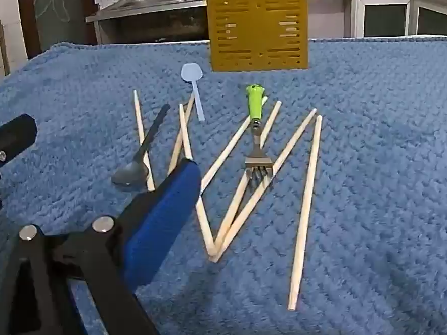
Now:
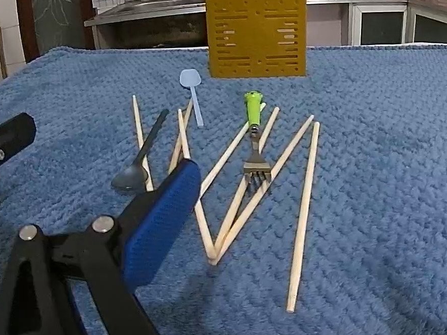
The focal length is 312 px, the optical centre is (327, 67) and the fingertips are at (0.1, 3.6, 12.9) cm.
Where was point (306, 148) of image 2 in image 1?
[309, 142]
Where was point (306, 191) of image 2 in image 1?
[308, 186]
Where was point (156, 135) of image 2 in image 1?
[157, 130]
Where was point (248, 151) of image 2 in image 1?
[249, 146]
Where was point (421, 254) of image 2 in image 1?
[425, 250]
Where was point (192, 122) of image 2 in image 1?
[193, 117]
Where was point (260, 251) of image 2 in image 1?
[261, 247]
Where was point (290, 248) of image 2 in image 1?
[292, 244]
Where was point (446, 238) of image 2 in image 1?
out of view
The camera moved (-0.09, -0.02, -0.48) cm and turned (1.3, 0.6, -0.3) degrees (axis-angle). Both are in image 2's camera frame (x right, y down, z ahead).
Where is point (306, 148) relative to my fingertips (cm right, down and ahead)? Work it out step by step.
Match in image 1: (309, 142)
Lens distortion: small
Without the rotation = (309, 142) rotated by (-1.3, -0.6, 0.3) degrees = (305, 149)
Shift in x = 305 - 306 = -1 px, too small to triangulate
Estimated depth ~ 30.5 cm
Right of the camera ~ -2.0 cm
Down from the camera ~ 8.1 cm
Offset = (right, down, depth) - fingertips = (-2.0, 8.1, 30.5) - (0.1, 3.6, 12.9) = (-2.1, 4.5, 17.6) cm
Between the fingers? no
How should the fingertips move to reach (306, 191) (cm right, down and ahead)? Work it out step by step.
Match in image 1: (308, 186)
Lens distortion: small
Without the rotation = (308, 186) rotated by (-1.3, -0.6, 0.3) degrees = (304, 194)
Shift in y = 194 - 191 = 3 px, too small to triangulate
Estimated depth ~ 23.8 cm
Right of the camera ~ -1.7 cm
Down from the camera ~ 10.0 cm
Offset = (right, down, depth) - fingertips = (-1.7, 10.0, 23.8) - (0.1, 3.6, 12.9) = (-1.8, 6.4, 10.9) cm
Between the fingers? no
